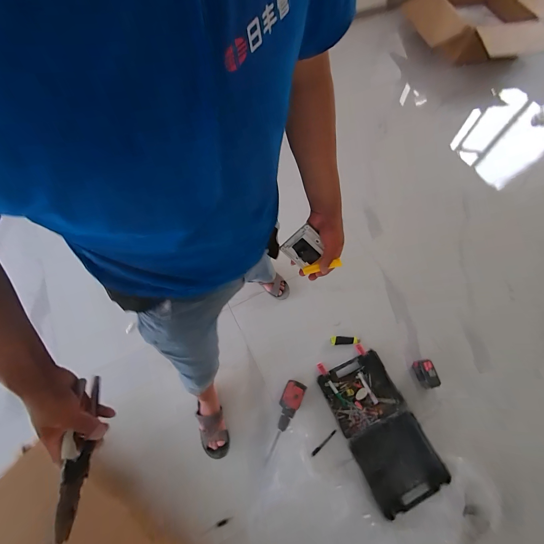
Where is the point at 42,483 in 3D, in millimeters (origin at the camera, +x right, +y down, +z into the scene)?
(-1131, 1043, 1304)

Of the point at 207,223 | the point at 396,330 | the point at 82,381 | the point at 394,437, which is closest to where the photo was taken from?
the point at 207,223

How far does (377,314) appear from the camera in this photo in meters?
1.283

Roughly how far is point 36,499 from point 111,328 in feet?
2.967

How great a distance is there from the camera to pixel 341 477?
100.7cm

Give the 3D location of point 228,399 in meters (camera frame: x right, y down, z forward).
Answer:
(-0.189, 0.552, 1.147)

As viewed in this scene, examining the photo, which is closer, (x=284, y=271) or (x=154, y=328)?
(x=154, y=328)

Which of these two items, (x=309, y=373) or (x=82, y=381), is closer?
(x=82, y=381)

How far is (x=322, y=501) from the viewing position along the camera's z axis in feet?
3.143

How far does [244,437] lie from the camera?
42.23 inches

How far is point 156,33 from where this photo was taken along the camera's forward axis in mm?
149

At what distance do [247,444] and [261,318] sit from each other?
0.518 metres

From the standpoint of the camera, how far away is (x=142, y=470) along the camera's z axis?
1.077 m

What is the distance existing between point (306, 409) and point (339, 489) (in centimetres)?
28.6

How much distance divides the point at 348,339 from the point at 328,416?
33.8 centimetres

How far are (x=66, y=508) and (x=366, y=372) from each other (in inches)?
41.89

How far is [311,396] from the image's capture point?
1138 millimetres

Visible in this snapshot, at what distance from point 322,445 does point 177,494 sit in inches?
24.30

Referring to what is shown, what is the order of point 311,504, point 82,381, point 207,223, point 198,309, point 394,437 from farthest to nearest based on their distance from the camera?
point 394,437 > point 311,504 > point 198,309 > point 82,381 > point 207,223

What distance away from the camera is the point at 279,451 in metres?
1.028

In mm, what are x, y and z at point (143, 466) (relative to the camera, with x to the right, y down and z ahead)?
(-524, 793, 1081)

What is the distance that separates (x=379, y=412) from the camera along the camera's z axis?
42.87 inches

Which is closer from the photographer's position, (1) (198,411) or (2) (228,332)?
(1) (198,411)
